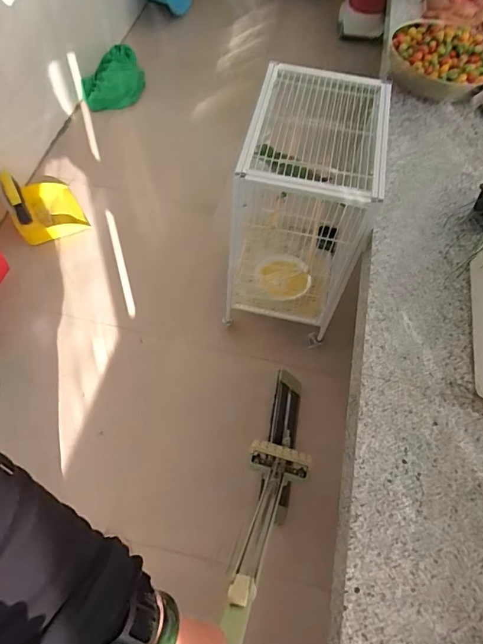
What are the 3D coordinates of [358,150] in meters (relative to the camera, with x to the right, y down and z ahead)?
(0.272, -0.401, 1.040)

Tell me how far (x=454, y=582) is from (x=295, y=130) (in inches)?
36.65

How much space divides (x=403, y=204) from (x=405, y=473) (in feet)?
2.061

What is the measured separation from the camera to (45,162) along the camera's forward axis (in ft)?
6.664

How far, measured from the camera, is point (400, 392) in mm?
795

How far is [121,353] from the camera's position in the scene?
1488mm

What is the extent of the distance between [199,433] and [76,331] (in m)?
0.533

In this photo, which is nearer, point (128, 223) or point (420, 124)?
point (420, 124)

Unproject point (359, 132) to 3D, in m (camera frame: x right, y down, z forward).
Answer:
(0.279, -0.447, 1.049)

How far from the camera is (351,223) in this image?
3.251 ft

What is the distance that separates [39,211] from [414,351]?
61.16 inches

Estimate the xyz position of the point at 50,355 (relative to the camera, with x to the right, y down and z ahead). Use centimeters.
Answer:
(-71.4, 12.7, 166.6)

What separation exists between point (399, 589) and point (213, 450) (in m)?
0.833

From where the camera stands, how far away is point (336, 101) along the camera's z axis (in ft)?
3.766

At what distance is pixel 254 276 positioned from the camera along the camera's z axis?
4.502 feet

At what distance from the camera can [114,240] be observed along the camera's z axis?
1.661 m

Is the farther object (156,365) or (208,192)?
(208,192)

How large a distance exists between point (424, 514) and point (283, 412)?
65.5 cm

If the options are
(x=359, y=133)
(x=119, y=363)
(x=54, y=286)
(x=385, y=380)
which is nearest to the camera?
(x=385, y=380)

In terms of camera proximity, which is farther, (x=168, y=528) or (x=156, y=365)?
(x=156, y=365)

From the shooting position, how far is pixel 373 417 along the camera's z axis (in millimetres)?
764

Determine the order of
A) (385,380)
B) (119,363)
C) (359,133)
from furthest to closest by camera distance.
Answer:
(119,363)
(359,133)
(385,380)

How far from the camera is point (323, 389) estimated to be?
1490 mm
